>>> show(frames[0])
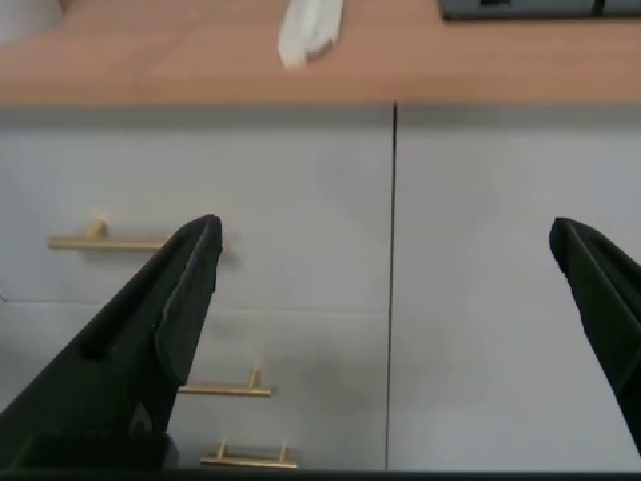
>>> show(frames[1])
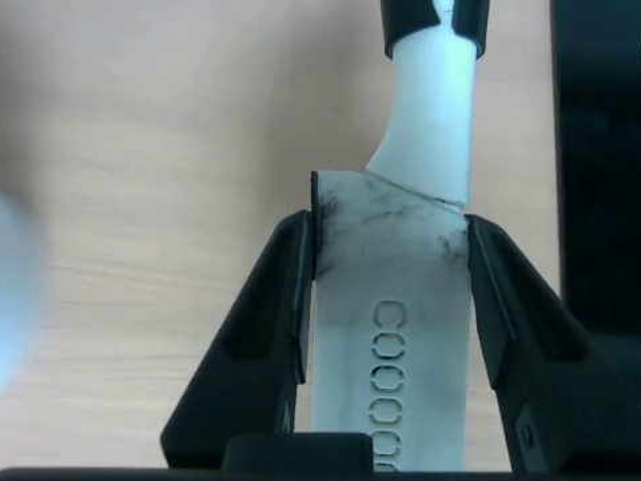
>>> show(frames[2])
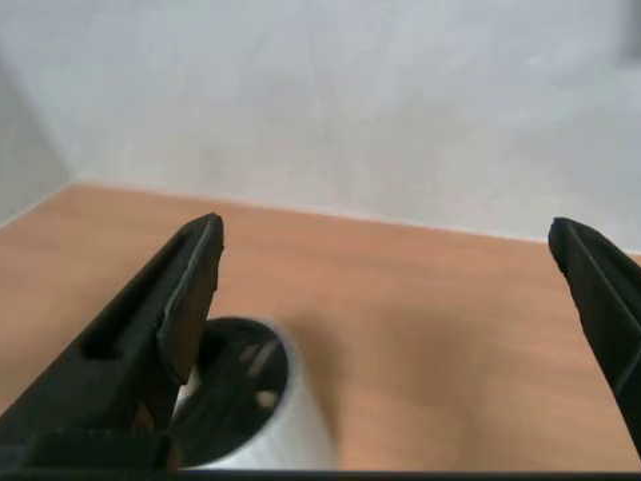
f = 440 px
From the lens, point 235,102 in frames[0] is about 30.4 cm away.
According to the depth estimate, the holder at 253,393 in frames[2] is 36.0 cm from the camera.
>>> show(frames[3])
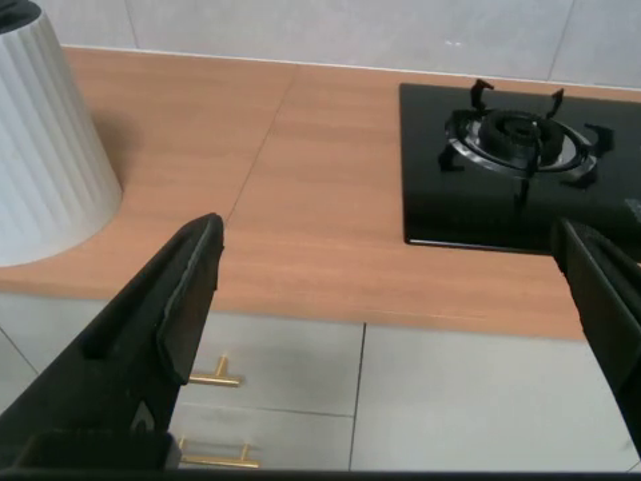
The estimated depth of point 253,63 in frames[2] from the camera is 80.7 cm.
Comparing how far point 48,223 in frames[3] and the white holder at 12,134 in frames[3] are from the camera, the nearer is the white holder at 12,134 in frames[3].
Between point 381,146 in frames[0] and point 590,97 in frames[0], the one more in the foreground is point 590,97 in frames[0].
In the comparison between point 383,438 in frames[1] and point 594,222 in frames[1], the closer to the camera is point 383,438 in frames[1].
